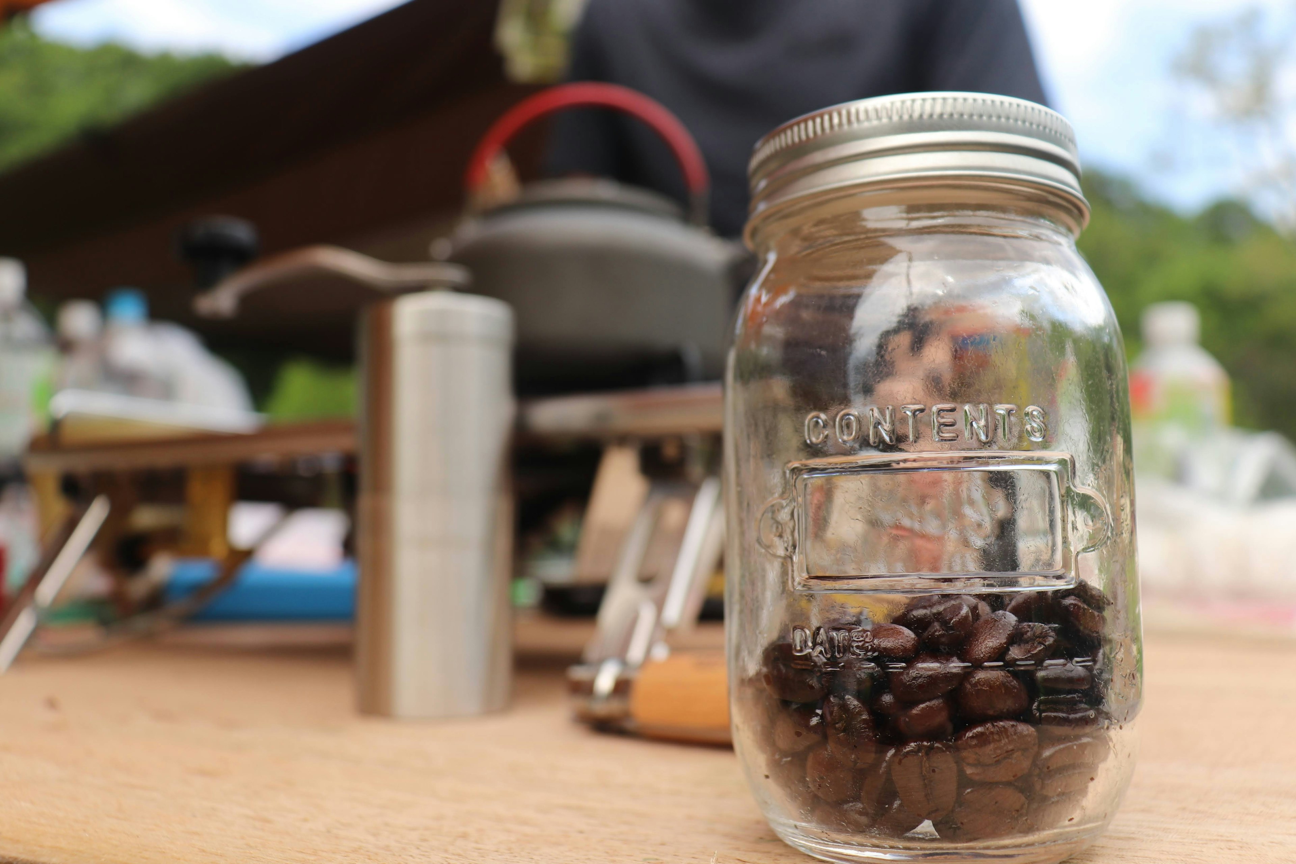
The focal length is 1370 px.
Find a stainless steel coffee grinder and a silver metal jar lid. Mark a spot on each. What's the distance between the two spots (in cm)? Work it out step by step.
Stainless steel coffee grinder: pixel (420, 476), depth ≈ 47.8 cm
Silver metal jar lid: pixel (916, 146), depth ≈ 30.8 cm
Difference across the image ≈ 16.0 cm
Depth difference = 47.8 - 30.8 = 17.0 cm
Straight-line distance = sqrt(difference across the image^2 + depth difference^2) = sqrt(16.0^2 + 17.0^2) = 23.3 cm
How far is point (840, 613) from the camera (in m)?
0.30
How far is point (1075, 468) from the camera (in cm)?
30.8
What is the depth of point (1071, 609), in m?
0.30
